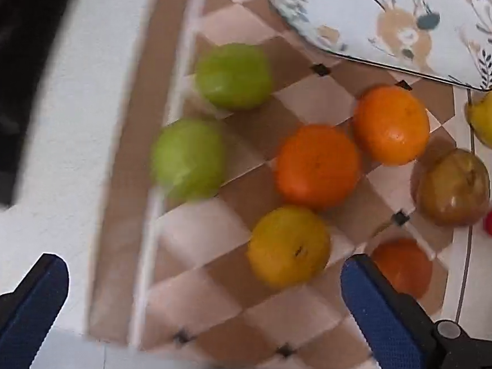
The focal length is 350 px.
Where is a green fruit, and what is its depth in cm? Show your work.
Position in the image: (233, 75)
Endpoints: (195, 76), (271, 76)
Span in pixels = 271 - 195 = 76 px
Physical span ≈ 5.9 cm
Depth = focal length * physical span / span in pixels = 350 * 5.9 / 76 = 27.2 cm
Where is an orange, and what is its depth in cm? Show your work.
Position in the image: (317, 164)
Endpoints: (318, 125), (318, 209)
Span in pixels = 209 - 125 = 84 px
Physical span ≈ 6.1 cm
Depth = focal length * physical span / span in pixels = 350 * 6.1 / 84 = 25.4 cm
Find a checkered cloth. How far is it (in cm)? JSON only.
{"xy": [208, 309], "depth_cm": 26.2}
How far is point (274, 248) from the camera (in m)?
0.22
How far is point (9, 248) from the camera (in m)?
0.29
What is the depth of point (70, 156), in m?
0.30
